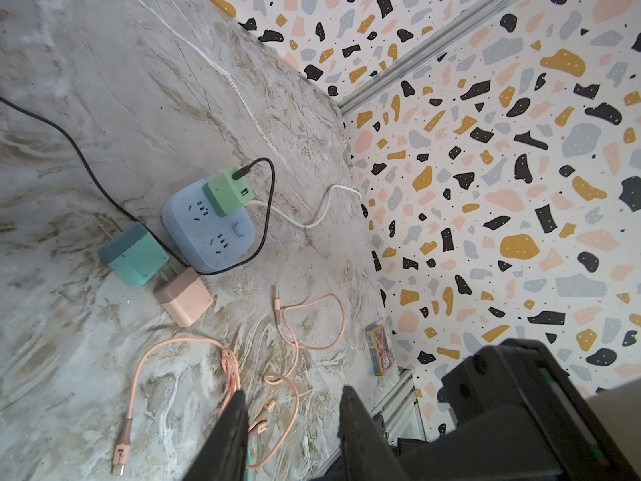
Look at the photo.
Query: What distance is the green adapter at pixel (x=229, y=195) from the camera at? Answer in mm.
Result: About 289 mm.
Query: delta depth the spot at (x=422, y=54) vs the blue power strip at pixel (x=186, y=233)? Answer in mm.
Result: Approximately 454 mm.
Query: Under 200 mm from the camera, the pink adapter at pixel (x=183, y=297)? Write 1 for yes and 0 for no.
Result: 0
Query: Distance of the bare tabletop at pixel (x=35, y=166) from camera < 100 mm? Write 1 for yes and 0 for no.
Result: 0
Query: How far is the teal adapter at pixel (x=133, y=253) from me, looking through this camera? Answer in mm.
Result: Estimated at 227 mm.
